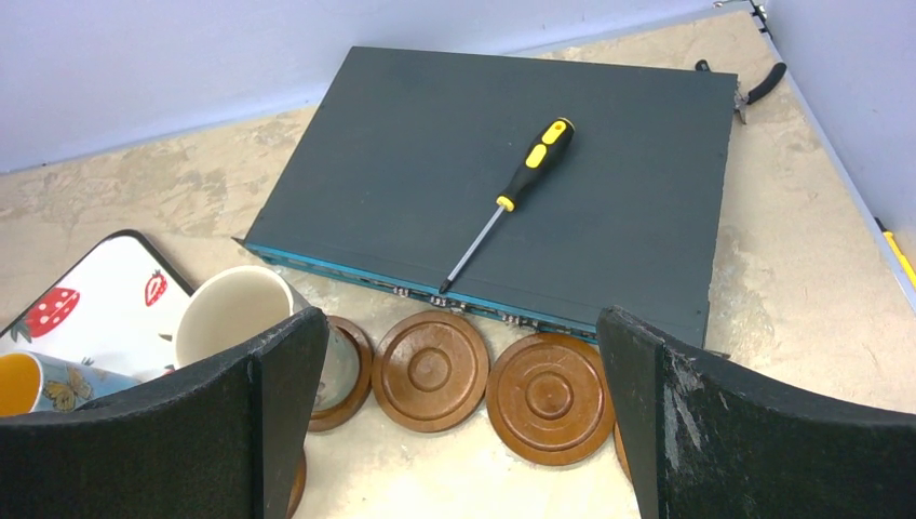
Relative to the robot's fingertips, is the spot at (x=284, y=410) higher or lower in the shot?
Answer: lower
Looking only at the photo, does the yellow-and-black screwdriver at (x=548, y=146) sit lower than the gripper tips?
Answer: no
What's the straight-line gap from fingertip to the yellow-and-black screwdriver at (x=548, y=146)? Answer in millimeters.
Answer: 314
